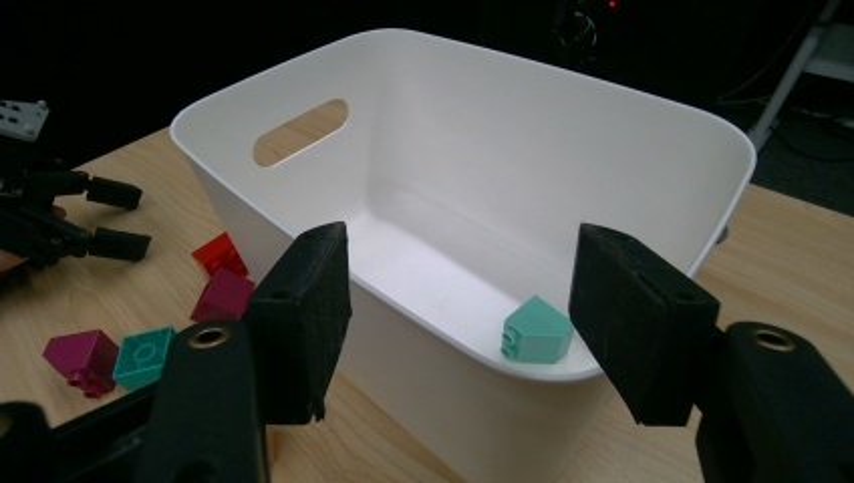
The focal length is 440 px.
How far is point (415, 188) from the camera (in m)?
0.39
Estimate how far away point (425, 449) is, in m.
0.25
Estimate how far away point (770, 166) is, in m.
1.45
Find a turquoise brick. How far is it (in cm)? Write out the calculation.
Position in the image: (538, 327)
Endpoints: (508, 316), (562, 355)
Size in pixels = √((562 - 508)² + (355 - 316)²) = 67 px
True size ≈ 4.2 cm
Distance from the camera = focal length × true size / size in pixels = 440 × 4.2 / 67 = 27.6 cm
